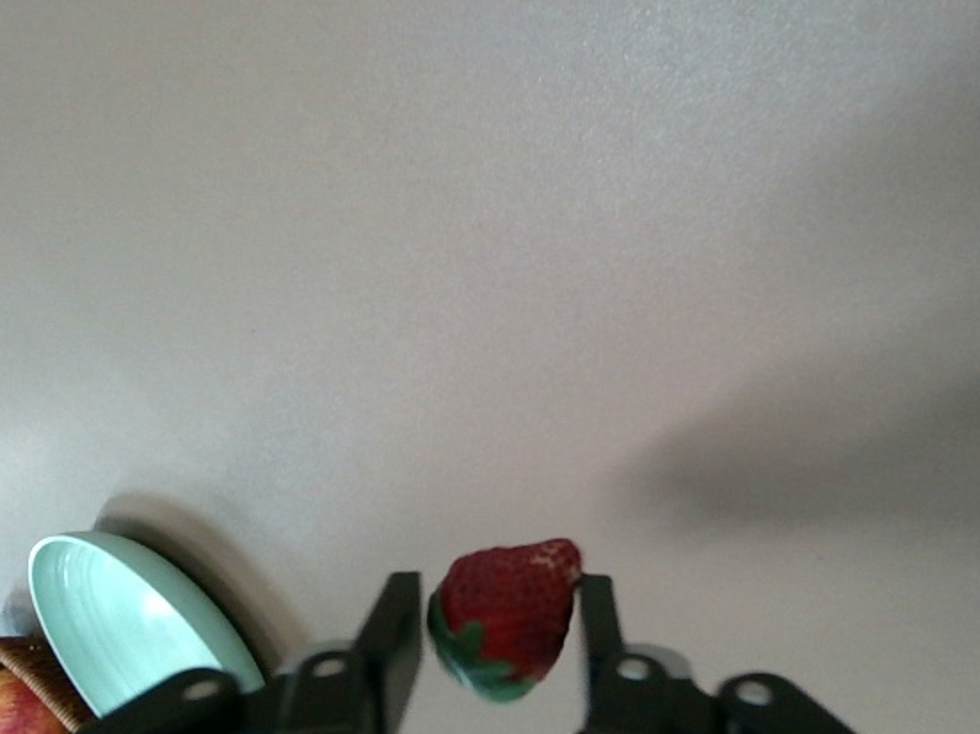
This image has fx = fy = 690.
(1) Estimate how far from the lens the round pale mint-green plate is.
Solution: around 14.8 inches
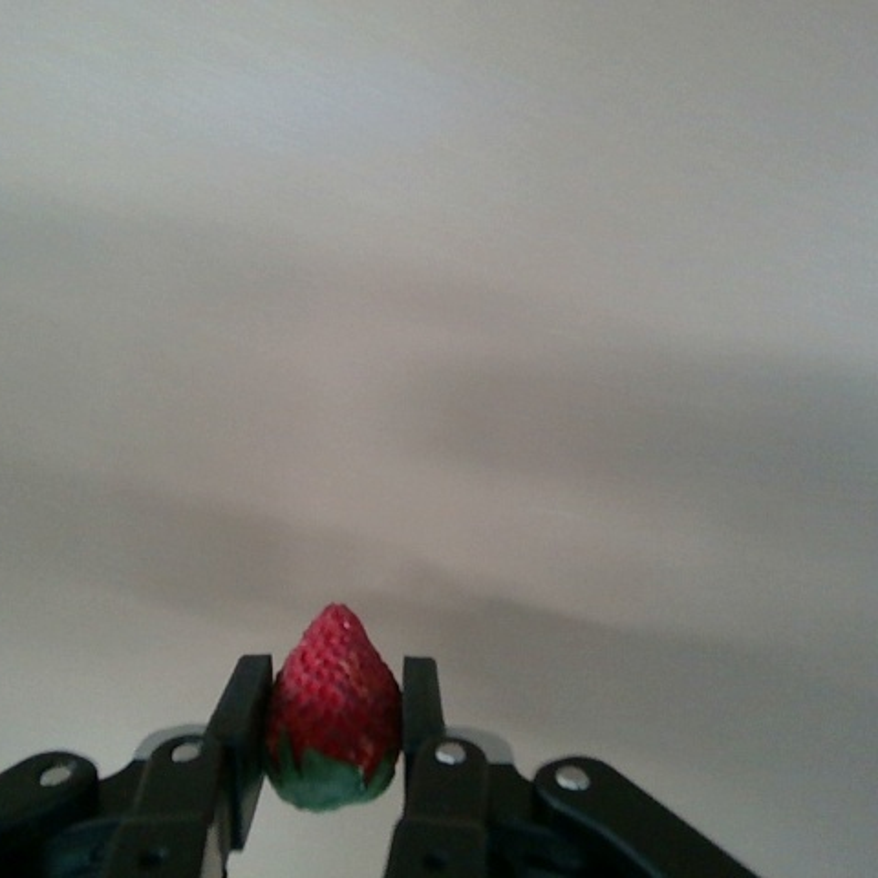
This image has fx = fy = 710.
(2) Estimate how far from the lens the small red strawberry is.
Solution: around 5.1 inches
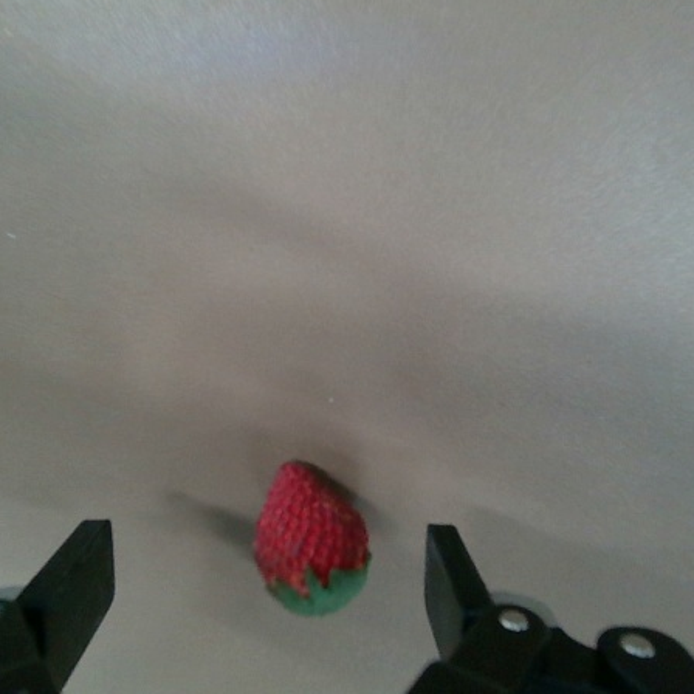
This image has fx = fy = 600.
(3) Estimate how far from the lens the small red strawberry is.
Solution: around 6.0 inches
